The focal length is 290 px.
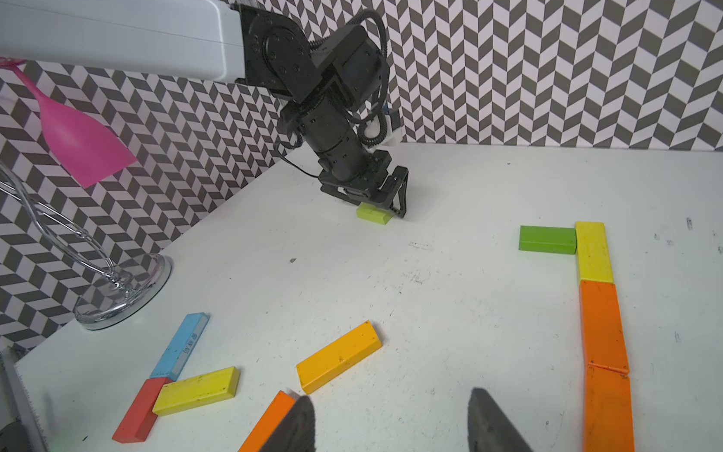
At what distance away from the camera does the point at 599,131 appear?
1.479 feet

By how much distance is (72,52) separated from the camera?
0.701 feet

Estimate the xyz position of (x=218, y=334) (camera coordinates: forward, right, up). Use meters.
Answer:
(0.373, -0.184, -0.132)

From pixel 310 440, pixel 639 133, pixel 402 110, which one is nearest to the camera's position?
pixel 310 440

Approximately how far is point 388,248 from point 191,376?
28.3cm

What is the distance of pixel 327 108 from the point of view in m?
0.35

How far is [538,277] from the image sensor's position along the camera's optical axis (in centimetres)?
31.8

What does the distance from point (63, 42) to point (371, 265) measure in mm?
330

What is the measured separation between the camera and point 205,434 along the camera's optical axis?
28.1 cm

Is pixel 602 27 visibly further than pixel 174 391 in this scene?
Yes

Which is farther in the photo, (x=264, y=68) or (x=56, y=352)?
(x=56, y=352)

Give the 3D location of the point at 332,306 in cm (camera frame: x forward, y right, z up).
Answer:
(35.7, -3.5, -9.4)

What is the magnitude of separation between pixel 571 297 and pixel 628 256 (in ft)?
0.29

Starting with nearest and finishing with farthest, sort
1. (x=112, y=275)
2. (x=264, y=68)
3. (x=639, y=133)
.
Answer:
1. (x=264, y=68)
2. (x=639, y=133)
3. (x=112, y=275)

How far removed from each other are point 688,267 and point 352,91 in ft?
1.30

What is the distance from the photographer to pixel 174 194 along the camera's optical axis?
2.133 feet

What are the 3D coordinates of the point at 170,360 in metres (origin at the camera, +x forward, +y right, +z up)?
(0.349, -0.231, -0.153)

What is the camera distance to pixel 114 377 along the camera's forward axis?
368mm

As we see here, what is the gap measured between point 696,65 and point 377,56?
394mm

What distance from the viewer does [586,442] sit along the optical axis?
0.638 feet

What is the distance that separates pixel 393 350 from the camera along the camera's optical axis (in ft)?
0.97

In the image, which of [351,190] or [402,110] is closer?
[351,190]

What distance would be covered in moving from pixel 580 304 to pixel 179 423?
426 millimetres
